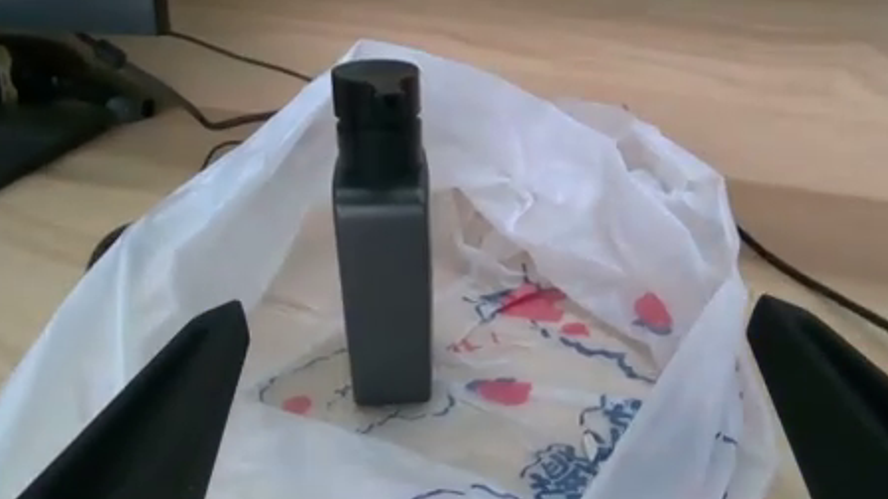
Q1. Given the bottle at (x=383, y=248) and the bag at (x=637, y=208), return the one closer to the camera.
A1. the bottle

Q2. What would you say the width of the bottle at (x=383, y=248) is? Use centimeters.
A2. 3.4 cm

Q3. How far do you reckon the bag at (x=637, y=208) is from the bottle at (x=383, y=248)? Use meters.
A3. 0.163 m

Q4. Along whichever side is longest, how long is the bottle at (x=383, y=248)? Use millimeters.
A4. 140 mm

